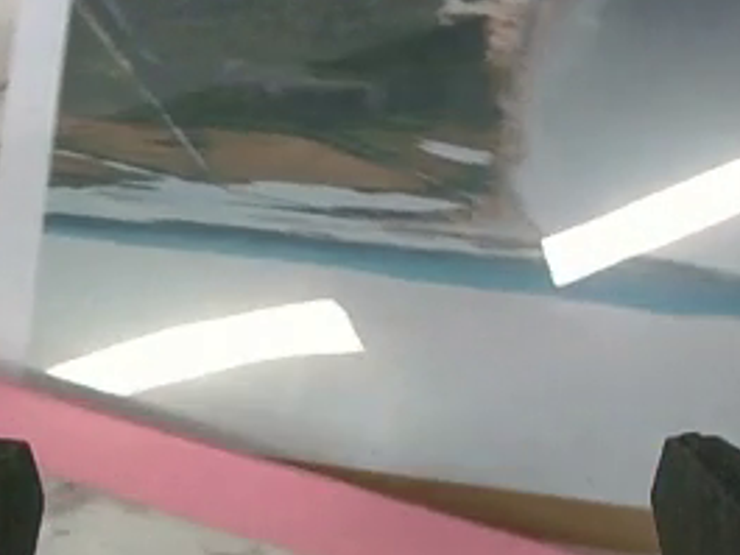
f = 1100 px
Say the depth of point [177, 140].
31.3cm.

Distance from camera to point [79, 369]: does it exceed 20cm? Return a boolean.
True

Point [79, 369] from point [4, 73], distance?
9.1cm.

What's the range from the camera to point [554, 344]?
29.3cm.

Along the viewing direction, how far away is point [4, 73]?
32.6cm.

